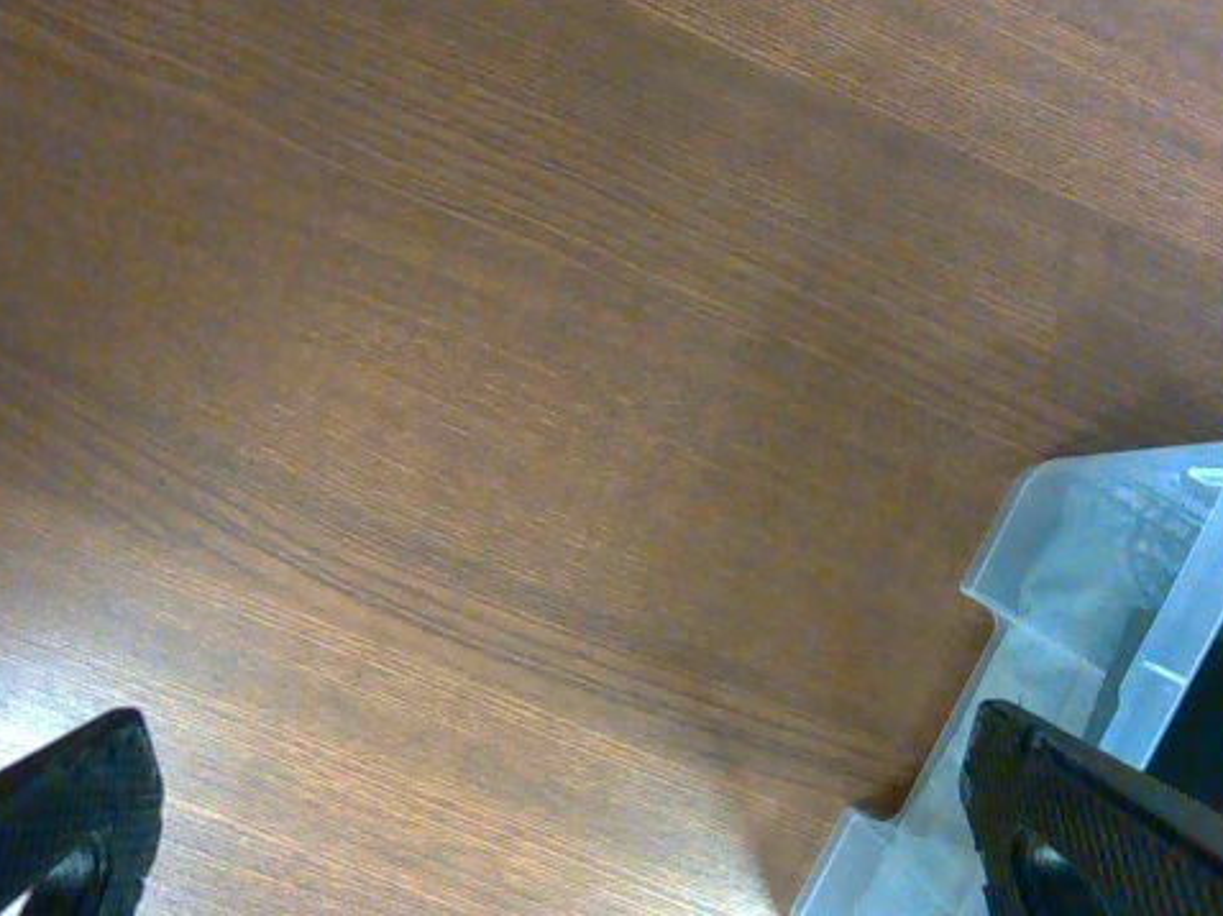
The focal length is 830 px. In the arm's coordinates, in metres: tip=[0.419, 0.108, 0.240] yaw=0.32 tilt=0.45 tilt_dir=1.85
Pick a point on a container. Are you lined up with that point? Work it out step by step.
Container: pixel (1132, 541)
Going straight down, the gripper lands at: (554, 533)
Offset right in the picture ~ 0.193 m
Offset up in the picture ~ 0.006 m
Picture right, in the arm's axes = (cos(yaw), sin(yaw)) = (cos(0.32), sin(0.32)) = (0.949, 0.315)
Picture up, in the arm's axes = (-sin(yaw), cos(yaw)) = (-0.315, 0.949)
Move = offset right * picture right + offset up * picture up = 0.193 * (0.949, 0.315) + 0.006 * (-0.315, 0.949) = (0.181, 0.066) m
New position = tip + move = (0.419, 0.108) + (0.181, 0.066) = (0.600, 0.174) m
Length of the move = sqrt(0.181**2 + 0.066**2) = 0.193 m
Lined up (within 0.02 m)? 0.193 >= 0.02, so no
